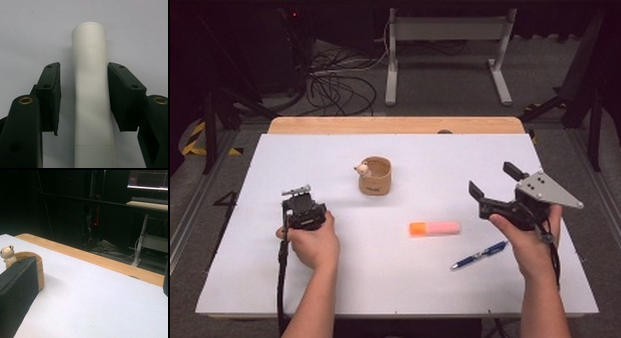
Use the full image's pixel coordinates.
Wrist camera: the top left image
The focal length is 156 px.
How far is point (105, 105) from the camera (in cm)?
8.0
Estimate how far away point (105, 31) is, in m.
0.133
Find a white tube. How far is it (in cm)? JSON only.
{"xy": [92, 105], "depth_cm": 8.0}
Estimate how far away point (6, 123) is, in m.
0.058
